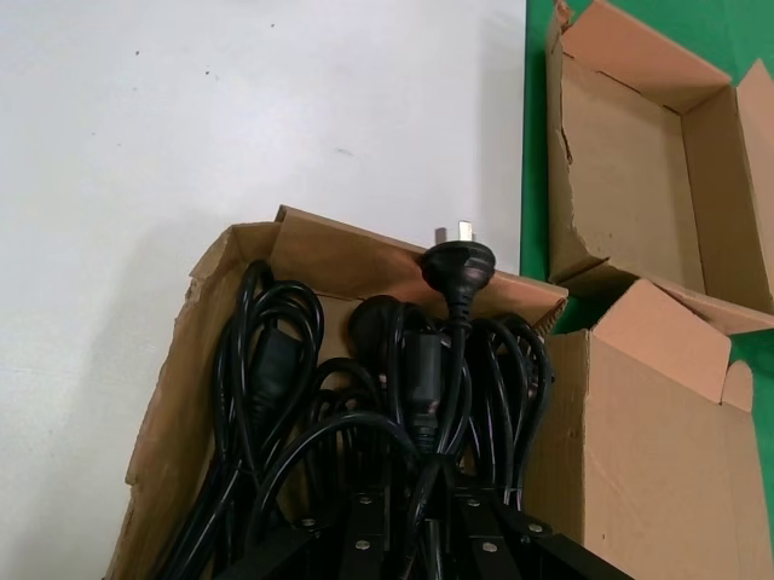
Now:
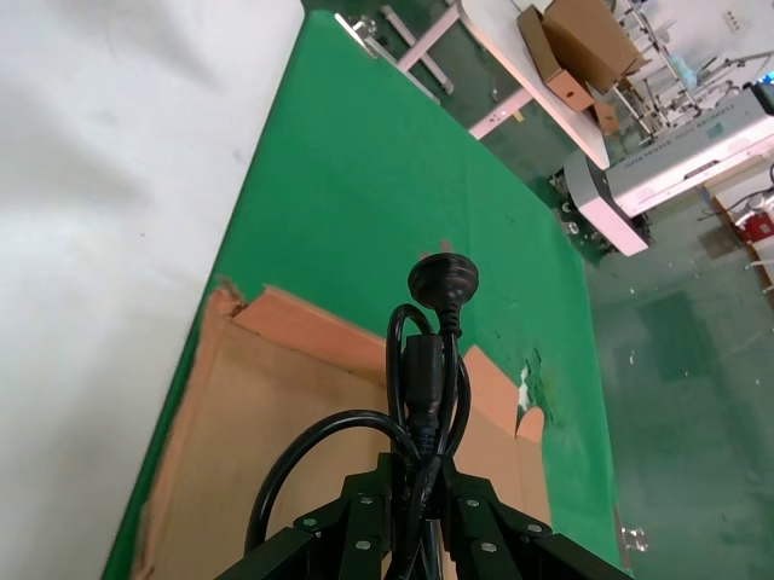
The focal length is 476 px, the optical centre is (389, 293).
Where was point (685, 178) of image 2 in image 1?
out of view
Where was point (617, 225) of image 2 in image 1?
out of view
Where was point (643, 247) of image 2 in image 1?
out of view
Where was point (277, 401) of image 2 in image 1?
[595, 108]
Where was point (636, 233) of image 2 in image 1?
out of view
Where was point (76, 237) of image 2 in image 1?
out of view
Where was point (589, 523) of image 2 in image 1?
out of view
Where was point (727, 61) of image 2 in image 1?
out of view
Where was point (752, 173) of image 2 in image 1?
out of view
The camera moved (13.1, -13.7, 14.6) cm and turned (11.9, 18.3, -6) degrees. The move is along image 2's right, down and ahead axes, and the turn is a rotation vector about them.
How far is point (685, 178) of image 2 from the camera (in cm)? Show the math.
Match in image 1: out of view, so can't triangulate
Depth by eye ≈ 257.7 cm
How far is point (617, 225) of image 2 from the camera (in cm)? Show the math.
Match in image 1: out of view, so can't triangulate
Depth by eye ≈ 272.4 cm
